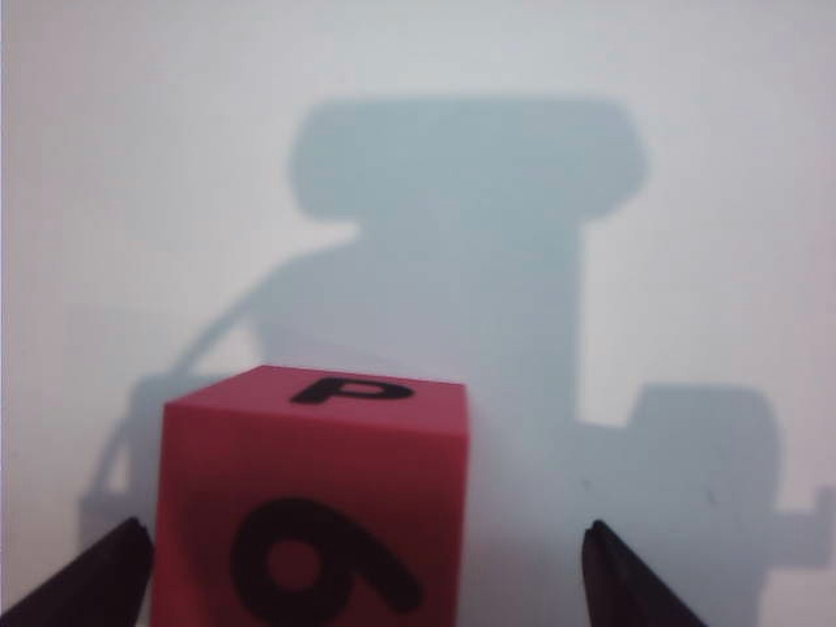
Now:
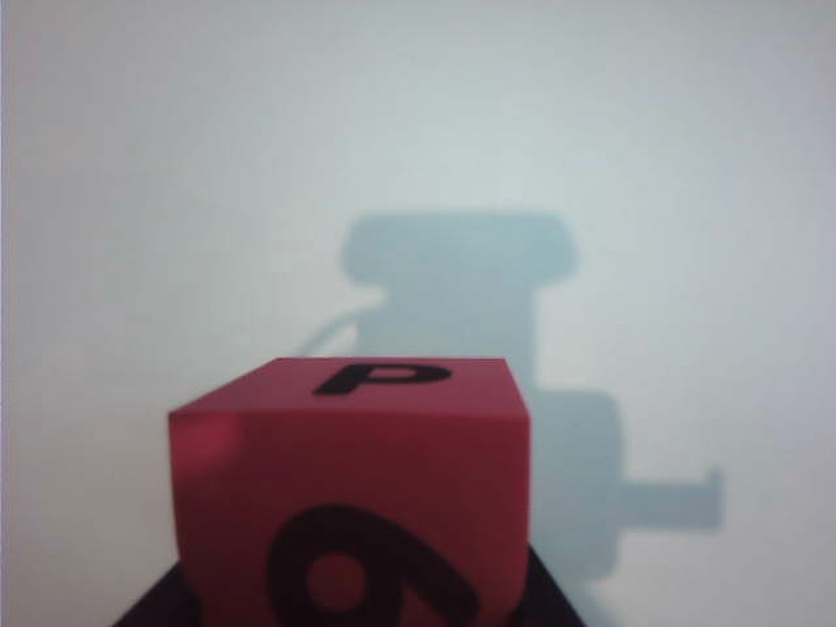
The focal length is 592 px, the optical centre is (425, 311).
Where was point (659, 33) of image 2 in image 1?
out of view
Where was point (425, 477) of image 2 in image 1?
moved
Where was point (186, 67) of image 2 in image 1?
out of view
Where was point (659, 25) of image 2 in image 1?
out of view
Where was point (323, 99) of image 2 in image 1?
out of view
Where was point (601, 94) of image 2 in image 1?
out of view
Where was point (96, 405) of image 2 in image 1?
out of view
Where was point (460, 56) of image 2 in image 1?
out of view
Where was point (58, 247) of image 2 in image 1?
out of view
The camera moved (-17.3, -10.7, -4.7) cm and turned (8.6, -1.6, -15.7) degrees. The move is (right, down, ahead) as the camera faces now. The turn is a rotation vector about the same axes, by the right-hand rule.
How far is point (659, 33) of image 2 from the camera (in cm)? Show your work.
Same point in image 1: out of view, so can't triangulate
Depth: about 22.6 cm
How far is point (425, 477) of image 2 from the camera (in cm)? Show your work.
Same point in image 1: it moved, so can't triangulate
Depth: about 8.1 cm
